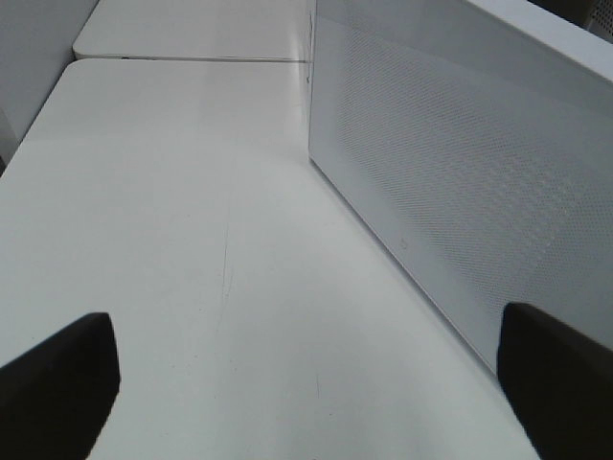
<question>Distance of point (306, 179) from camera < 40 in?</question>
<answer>Yes.</answer>
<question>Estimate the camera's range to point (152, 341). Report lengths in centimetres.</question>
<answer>About 39.8 cm.</answer>
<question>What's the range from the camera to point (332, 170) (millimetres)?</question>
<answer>About 513 mm.</answer>
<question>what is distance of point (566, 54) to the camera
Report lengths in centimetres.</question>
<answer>About 23.1 cm.</answer>
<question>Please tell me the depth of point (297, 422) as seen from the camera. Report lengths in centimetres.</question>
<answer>About 35.5 cm.</answer>
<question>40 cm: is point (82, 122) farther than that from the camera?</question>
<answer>Yes.</answer>
